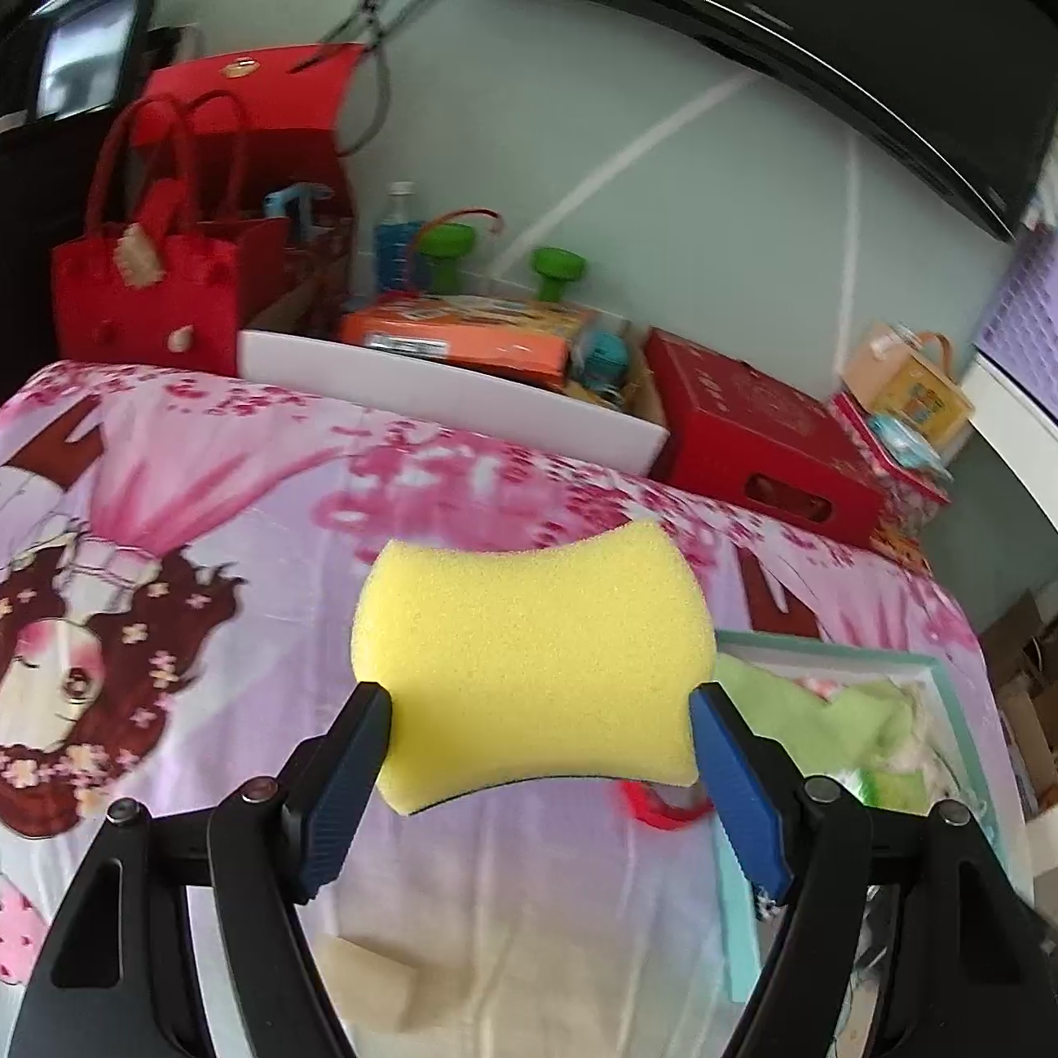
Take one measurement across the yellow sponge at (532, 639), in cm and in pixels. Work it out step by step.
Actual size ≈ 6.0 cm
Endpoints: (523, 551), (546, 777)
Apparent size = √((546 - 523)² + (777 - 551)²) = 227 px
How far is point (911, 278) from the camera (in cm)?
53.3
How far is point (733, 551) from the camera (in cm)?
40.9
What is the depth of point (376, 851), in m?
0.186
